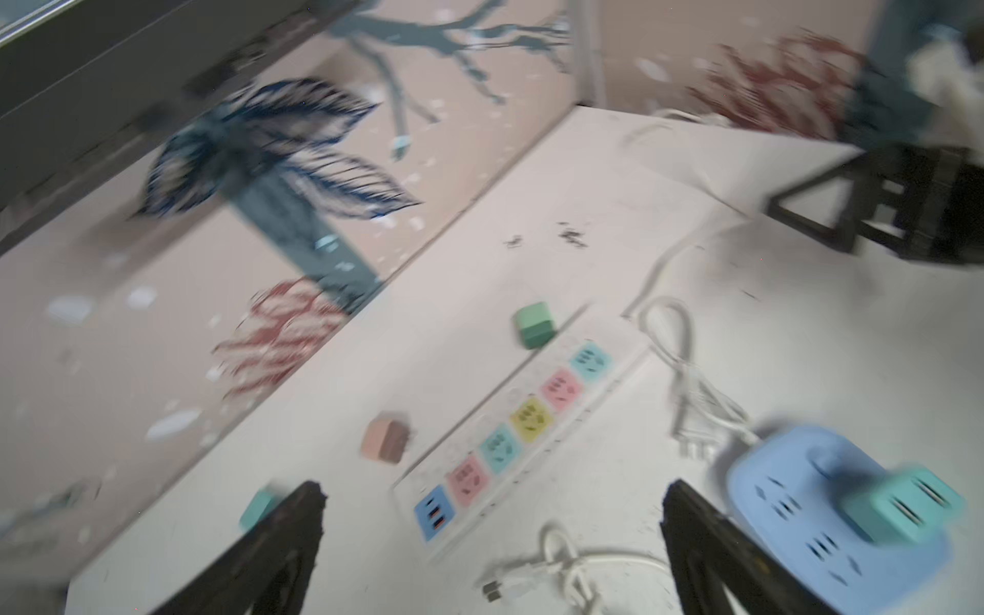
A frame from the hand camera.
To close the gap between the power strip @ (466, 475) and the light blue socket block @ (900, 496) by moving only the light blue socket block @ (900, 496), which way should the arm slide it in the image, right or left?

Left

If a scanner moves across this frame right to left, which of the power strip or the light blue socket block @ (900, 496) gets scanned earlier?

The light blue socket block

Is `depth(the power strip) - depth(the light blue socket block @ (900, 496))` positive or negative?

Positive

